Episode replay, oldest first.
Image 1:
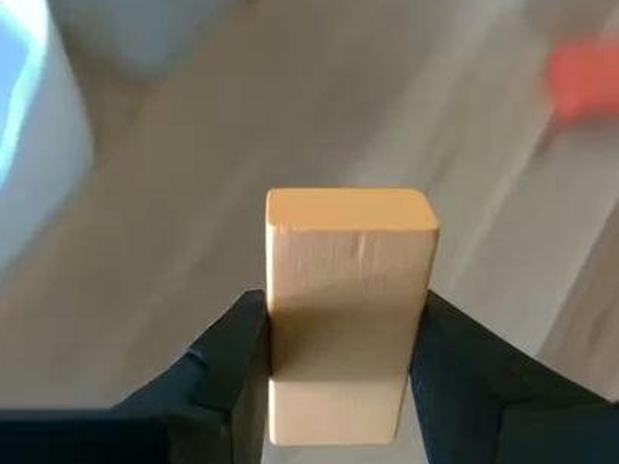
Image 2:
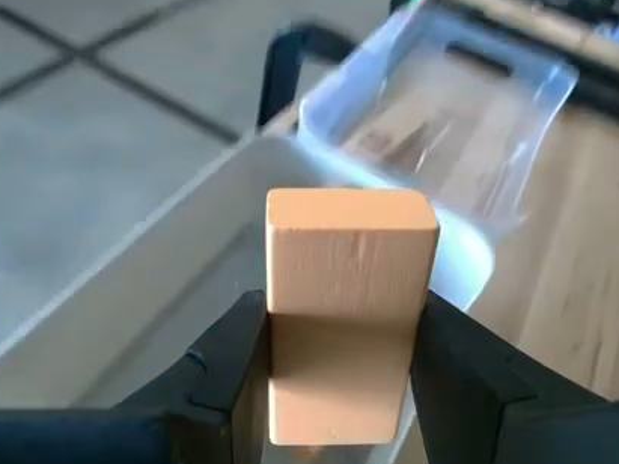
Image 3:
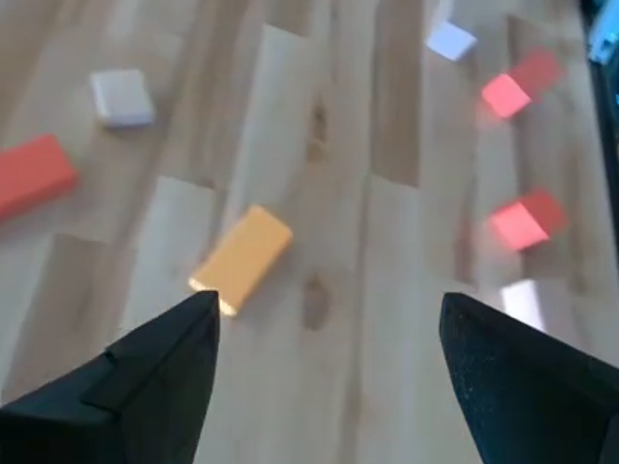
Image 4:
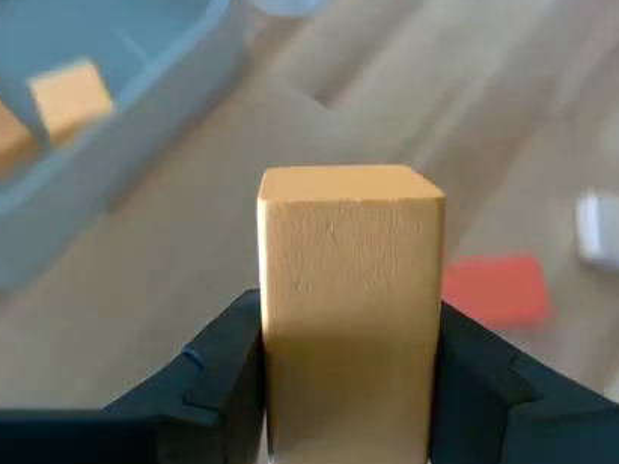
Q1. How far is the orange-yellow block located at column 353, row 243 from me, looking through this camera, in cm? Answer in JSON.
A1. {"estimate_cm": 7.5}

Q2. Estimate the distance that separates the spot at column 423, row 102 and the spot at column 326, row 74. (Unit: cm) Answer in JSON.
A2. {"estimate_cm": 5.3}

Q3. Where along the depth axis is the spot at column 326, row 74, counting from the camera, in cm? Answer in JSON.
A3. {"estimate_cm": 25.8}

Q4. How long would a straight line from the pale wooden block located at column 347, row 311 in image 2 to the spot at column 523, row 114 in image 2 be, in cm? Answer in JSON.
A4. {"estimate_cm": 42.4}

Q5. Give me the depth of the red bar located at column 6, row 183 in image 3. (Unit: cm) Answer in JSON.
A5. {"estimate_cm": 24.5}

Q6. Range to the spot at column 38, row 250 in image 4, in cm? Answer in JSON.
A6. {"estimate_cm": 19.4}

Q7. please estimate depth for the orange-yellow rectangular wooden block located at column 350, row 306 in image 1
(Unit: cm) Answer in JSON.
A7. {"estimate_cm": 9.1}

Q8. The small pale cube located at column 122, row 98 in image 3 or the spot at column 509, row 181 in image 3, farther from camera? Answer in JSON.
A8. {"estimate": "spot at column 509, row 181 in image 3"}

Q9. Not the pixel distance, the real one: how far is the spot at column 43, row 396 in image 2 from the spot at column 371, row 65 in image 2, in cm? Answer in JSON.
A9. {"estimate_cm": 30.7}

